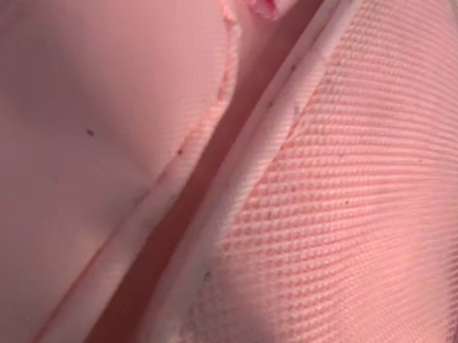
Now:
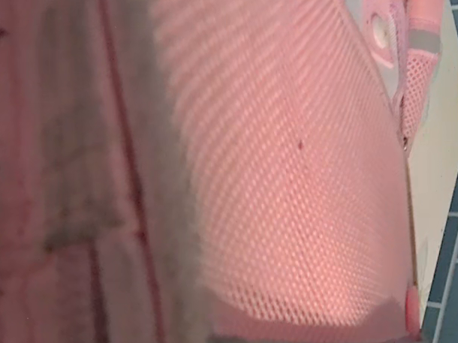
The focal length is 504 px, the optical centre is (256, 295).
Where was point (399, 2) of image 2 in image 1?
out of view
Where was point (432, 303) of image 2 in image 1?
out of view
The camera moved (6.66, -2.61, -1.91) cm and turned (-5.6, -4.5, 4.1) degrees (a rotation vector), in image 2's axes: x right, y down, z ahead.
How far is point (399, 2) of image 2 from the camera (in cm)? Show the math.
Same point in image 1: out of view, so can't triangulate
Depth by eye ≈ 23.4 cm
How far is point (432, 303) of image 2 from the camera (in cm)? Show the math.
Same point in image 1: out of view, so can't triangulate
Depth by eye ≈ 70.2 cm
